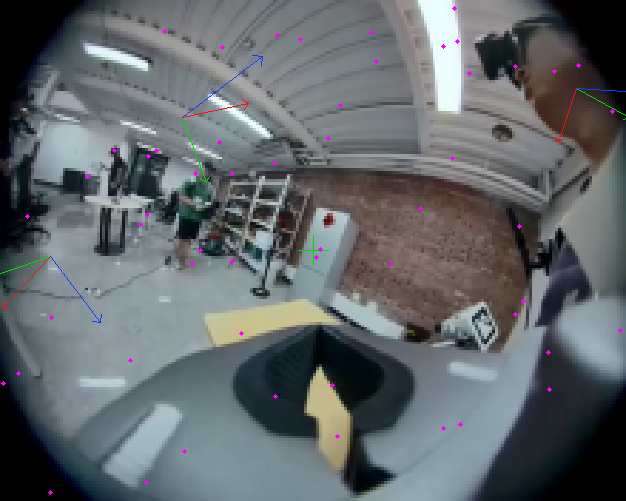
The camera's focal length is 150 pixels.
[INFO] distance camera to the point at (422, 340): 1.3 metres
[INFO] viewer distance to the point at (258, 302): 1.9 metres
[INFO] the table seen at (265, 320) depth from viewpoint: 0.6 metres
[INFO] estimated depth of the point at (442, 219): 1.6 metres
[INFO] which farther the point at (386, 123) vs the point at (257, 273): The point at (257, 273)
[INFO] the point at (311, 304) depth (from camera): 0.9 metres
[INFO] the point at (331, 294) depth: 2.2 metres
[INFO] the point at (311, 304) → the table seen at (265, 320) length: 0.4 metres
